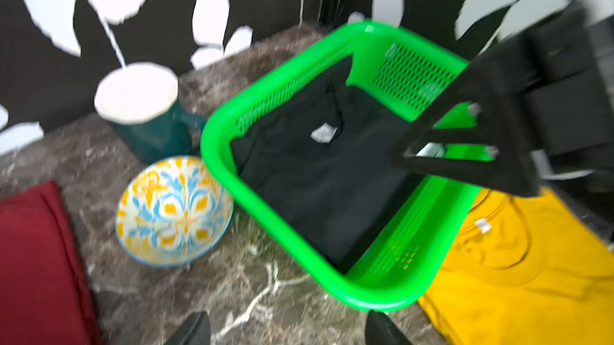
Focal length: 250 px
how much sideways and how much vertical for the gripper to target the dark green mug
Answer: Left 14.4 cm; up 2.9 cm.
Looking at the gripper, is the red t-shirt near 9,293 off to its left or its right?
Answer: Left.
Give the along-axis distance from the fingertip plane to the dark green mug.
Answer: 19.3 cm.
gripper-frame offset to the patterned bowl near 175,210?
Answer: Left 13.9 cm; down 8.0 cm; forward 19.8 cm.
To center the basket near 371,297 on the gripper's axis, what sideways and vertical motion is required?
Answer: Right 6.7 cm; down 7.6 cm.
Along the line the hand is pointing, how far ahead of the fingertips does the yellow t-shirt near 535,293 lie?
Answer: 14.4 cm.
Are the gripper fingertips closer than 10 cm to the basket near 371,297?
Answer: Nope.
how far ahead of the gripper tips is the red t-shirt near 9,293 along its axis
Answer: 11.7 cm.
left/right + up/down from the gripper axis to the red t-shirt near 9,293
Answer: Left 28.7 cm; down 12.3 cm.
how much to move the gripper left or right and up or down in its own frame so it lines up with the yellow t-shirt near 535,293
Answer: Right 29.7 cm; down 15.6 cm.
